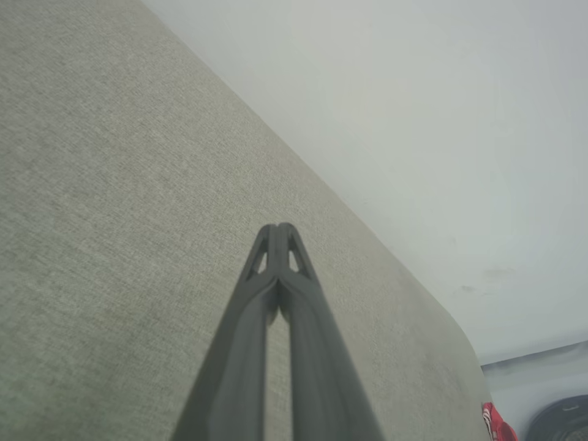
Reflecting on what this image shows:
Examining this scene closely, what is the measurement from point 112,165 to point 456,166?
62.9 cm

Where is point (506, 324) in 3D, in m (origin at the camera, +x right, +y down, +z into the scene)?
(0.693, 0.342, 0.983)

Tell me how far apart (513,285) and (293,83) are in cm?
82.1

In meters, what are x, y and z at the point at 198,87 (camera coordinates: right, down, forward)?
(-0.102, -0.141, 0.315)

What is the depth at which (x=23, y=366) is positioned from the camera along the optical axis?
0.117m

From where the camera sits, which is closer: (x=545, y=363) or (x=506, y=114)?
(x=506, y=114)

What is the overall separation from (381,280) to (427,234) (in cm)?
40.0

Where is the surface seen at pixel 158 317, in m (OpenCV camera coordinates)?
(-0.073, 0.053, 0.164)

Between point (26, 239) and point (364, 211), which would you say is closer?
point (26, 239)

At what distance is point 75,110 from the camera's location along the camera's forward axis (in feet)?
0.600

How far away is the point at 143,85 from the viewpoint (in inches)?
9.56

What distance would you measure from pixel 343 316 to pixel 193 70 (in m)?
0.306

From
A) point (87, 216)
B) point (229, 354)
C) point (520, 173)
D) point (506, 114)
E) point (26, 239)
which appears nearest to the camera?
point (229, 354)

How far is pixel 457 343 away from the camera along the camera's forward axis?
54.4cm

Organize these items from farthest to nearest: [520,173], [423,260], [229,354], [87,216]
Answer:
[423,260] → [520,173] → [87,216] → [229,354]

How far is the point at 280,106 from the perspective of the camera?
565 millimetres

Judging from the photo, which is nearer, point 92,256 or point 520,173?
point 92,256

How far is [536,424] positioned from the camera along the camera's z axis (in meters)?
1.006

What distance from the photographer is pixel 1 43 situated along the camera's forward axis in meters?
0.166

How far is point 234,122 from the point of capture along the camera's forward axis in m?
0.334

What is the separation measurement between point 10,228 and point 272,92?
19.29 inches

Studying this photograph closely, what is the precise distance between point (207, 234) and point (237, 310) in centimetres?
15.1

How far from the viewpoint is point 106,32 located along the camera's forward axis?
0.801 feet
